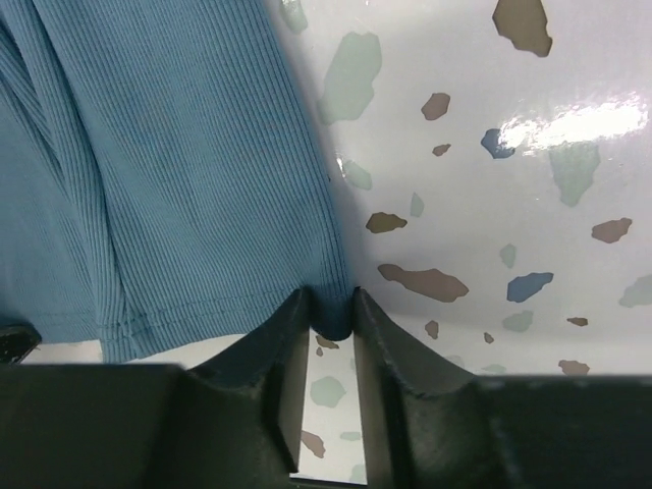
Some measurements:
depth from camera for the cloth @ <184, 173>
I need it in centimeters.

About 13.7 cm

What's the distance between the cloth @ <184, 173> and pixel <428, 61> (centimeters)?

About 8.6 cm

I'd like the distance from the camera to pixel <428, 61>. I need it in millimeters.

About 108 mm

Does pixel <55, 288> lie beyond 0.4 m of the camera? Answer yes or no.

No

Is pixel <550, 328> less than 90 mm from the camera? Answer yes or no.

No

